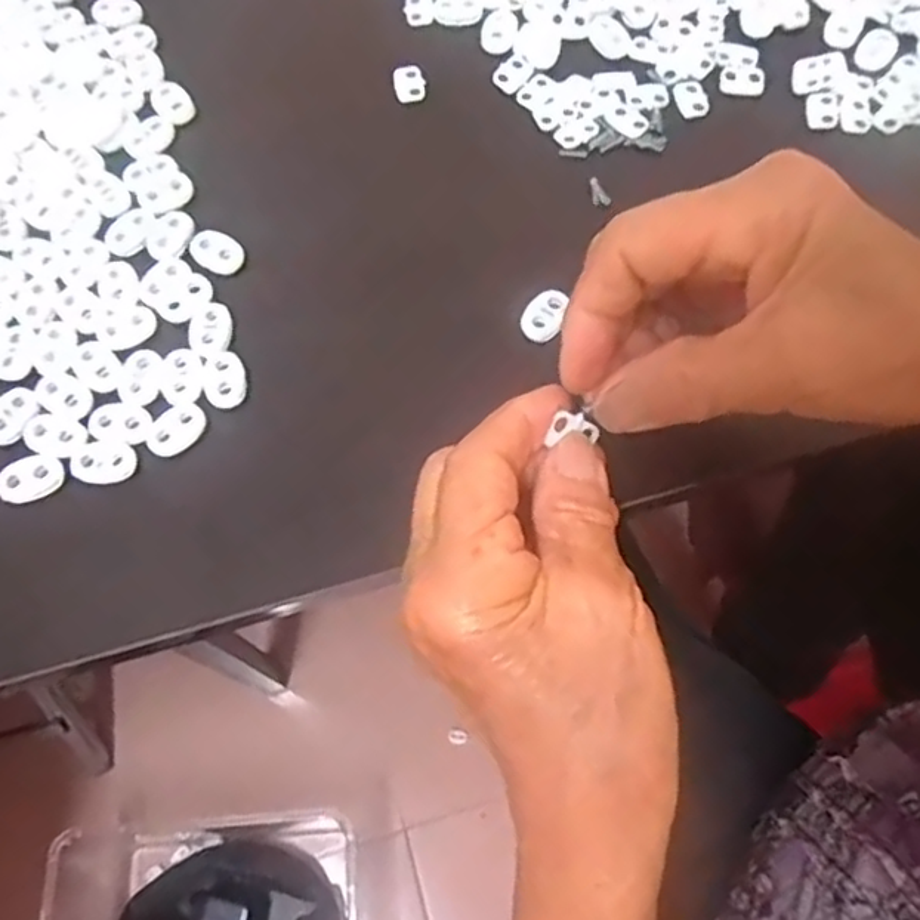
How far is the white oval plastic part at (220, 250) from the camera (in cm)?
33.0
